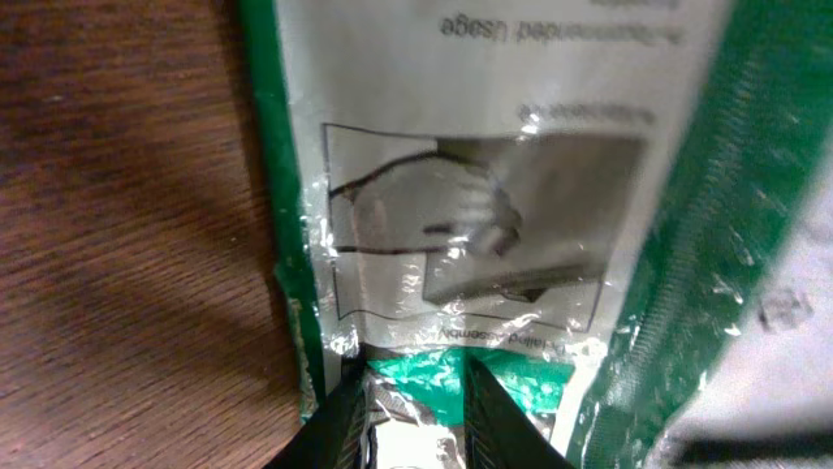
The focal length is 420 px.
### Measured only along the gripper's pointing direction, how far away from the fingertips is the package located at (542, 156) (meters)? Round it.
0.01 m.

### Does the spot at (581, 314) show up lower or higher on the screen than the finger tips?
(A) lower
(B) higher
B

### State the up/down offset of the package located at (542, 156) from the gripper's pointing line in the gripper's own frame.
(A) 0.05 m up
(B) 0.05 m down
A

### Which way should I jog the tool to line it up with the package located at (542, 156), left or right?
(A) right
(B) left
A

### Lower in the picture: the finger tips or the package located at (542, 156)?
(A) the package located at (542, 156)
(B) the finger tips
B

